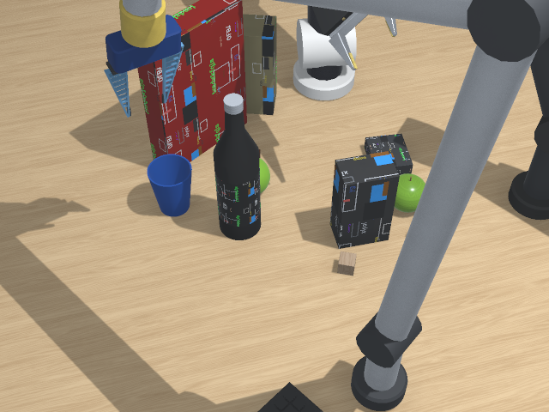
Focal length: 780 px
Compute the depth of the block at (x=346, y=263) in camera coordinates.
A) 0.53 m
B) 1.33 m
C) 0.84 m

B) 1.33 m

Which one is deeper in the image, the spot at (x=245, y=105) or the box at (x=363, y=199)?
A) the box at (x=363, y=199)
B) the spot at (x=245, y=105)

B) the spot at (x=245, y=105)

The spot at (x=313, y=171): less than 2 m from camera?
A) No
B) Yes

B) Yes

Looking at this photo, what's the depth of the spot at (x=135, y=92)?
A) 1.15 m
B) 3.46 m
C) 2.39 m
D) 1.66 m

D) 1.66 m

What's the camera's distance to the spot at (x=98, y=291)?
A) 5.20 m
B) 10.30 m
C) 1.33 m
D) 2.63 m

C) 1.33 m

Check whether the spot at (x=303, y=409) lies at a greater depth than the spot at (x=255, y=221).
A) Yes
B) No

B) No

